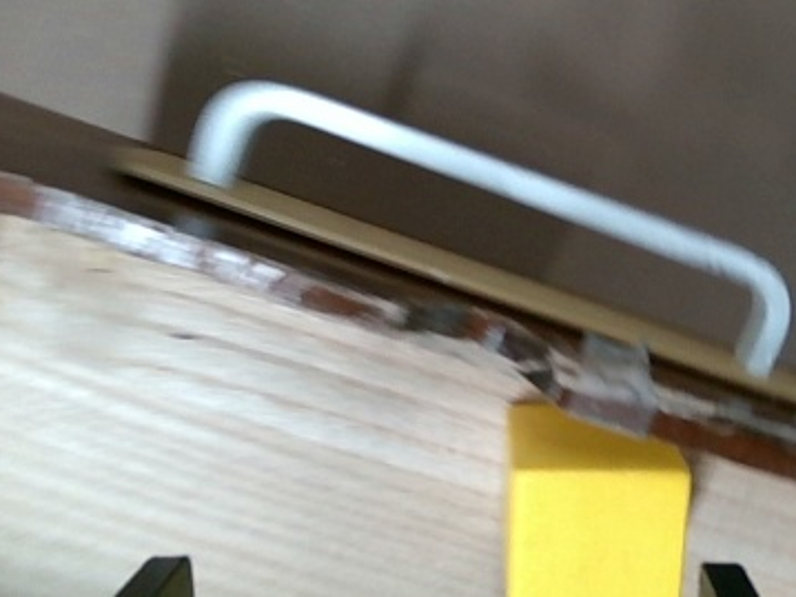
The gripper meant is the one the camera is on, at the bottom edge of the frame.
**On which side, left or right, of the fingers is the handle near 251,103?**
Left

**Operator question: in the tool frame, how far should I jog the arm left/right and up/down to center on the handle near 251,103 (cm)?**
Left: 5.4 cm; up: 9.6 cm

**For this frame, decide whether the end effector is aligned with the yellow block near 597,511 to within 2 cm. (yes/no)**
No

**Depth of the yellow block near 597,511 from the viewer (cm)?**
About 24.3 cm

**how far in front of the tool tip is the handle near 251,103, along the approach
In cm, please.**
About 6.4 cm

